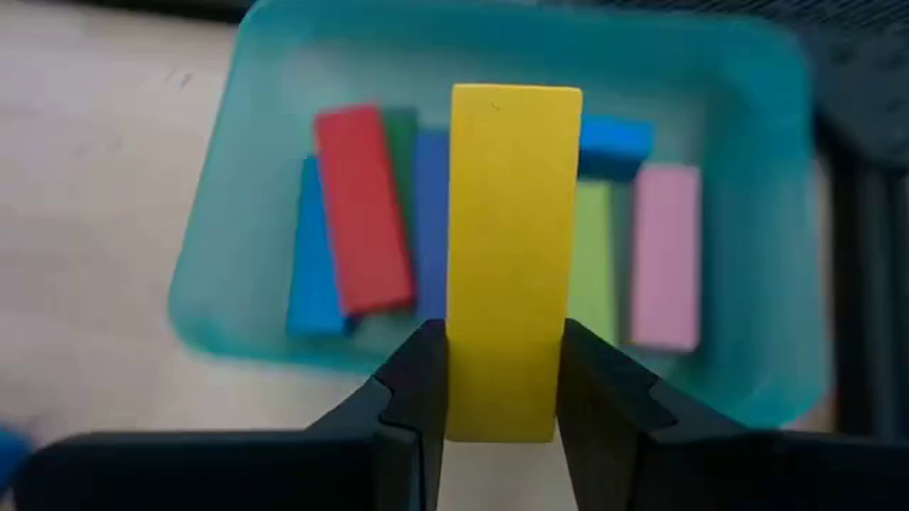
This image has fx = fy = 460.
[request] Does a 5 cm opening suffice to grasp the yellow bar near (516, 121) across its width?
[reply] Yes
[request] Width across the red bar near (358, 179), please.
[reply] Approximately 2.5 cm
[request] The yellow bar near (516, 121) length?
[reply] Approximately 7.0 cm
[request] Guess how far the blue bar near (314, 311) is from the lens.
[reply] Approximately 18.2 cm
